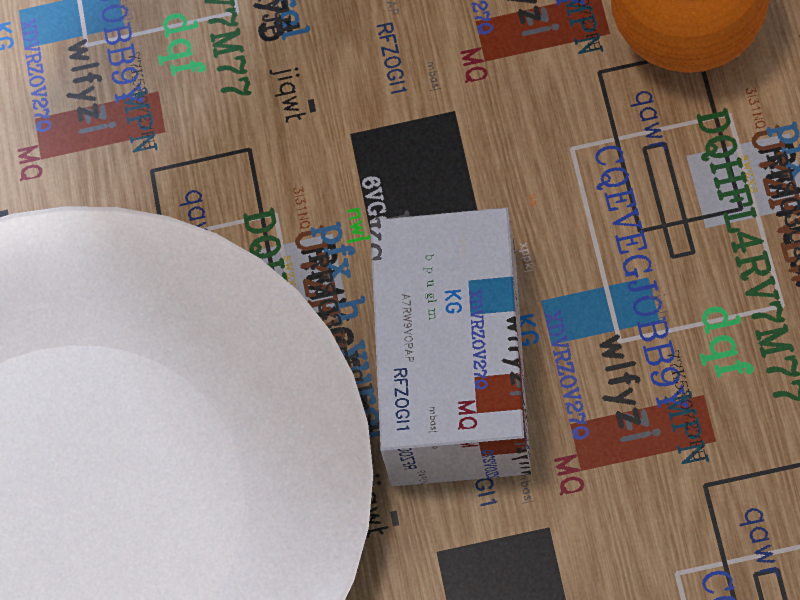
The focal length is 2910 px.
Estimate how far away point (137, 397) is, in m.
1.193
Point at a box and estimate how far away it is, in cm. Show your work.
Position in the image: (449, 348)
Edge pixels: (438, 214), (457, 480)
Size in pixels = sqrt((457 - 438)^2 + (480 - 214)^2) = 267 px
Real size: about 10.8 cm
Depth = focal length * real size / size in pixels = 2910 * 10.8 / 267 = 117.7 cm
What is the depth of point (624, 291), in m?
1.194
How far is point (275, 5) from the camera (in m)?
1.275
